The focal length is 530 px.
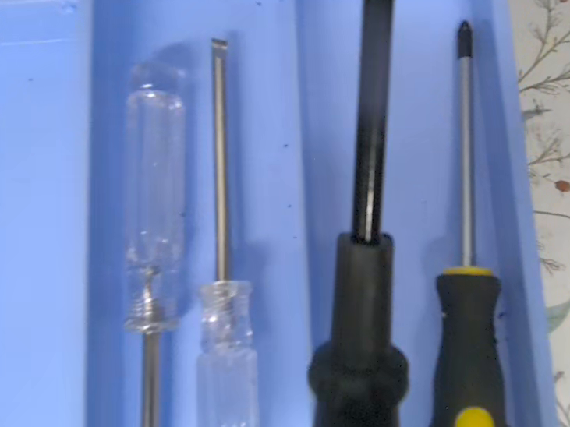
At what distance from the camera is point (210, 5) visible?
17.5cm

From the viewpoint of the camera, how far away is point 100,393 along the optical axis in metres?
0.155

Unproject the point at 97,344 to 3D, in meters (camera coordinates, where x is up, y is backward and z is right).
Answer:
(-0.033, -0.156, -0.051)

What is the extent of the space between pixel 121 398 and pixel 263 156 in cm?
7.7

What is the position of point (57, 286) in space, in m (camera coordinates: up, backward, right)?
(-0.024, -0.206, -0.081)

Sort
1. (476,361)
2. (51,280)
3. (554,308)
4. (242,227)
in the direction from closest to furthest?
1. (476,361)
2. (242,227)
3. (51,280)
4. (554,308)

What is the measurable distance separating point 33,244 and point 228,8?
0.111 metres

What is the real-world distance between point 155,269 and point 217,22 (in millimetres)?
76

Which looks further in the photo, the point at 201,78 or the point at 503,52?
the point at 201,78

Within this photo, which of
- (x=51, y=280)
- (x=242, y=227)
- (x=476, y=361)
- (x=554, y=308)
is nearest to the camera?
(x=476, y=361)

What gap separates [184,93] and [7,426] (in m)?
0.127

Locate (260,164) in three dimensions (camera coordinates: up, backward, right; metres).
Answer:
(0.015, -0.165, -0.007)

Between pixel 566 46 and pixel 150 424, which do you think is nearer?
pixel 150 424

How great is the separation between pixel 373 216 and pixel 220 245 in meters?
0.091

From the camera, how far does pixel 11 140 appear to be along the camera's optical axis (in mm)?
218

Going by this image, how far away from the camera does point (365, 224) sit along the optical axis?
0.074 meters

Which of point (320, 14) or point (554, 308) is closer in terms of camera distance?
point (320, 14)

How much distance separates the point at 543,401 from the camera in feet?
0.443

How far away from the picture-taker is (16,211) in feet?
0.702

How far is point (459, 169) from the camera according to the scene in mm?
160

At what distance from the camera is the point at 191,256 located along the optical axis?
0.162 meters

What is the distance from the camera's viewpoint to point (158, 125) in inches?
6.40
